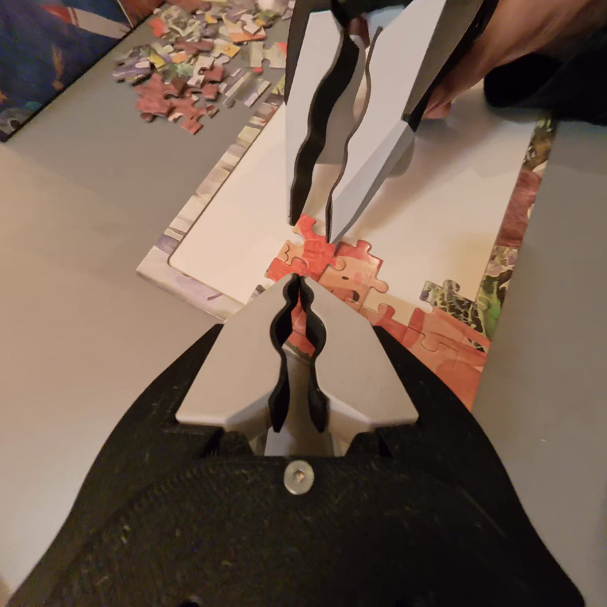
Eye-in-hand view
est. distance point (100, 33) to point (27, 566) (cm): 35.9
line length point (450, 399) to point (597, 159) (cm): 25.9
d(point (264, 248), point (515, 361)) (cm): 16.9
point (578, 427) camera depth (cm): 14.1
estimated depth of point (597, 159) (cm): 19.3
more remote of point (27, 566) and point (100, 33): point (100, 33)
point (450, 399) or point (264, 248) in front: point (450, 399)
